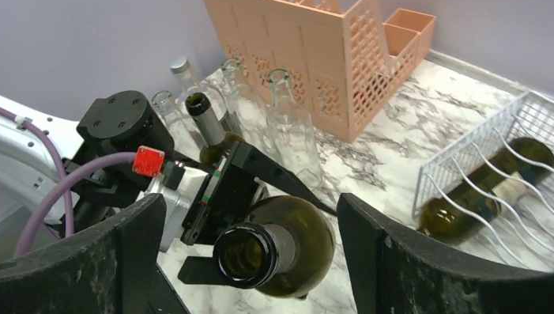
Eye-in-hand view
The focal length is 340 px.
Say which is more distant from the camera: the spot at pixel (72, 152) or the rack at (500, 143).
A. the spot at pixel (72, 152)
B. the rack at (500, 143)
B.
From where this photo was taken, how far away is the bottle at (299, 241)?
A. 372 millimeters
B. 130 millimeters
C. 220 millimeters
C.
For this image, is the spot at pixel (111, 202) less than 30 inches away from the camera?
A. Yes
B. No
A.
